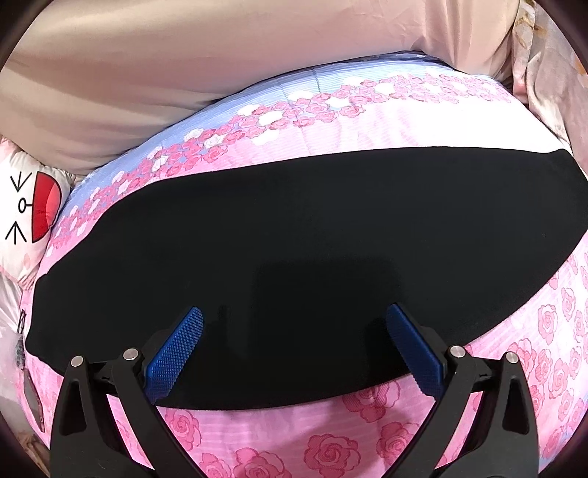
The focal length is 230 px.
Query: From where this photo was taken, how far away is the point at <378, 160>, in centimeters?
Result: It's roughly 18.7 cm from the lens.
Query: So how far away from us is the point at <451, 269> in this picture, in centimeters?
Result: It's roughly 12.4 cm from the lens.
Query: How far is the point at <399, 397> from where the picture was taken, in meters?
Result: Roughly 0.101 m from the viewpoint.
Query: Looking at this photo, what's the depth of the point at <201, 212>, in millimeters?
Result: About 195 mm from the camera.
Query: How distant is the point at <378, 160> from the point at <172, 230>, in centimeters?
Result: Just about 20.2 cm.
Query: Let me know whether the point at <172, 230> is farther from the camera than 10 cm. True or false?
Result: true
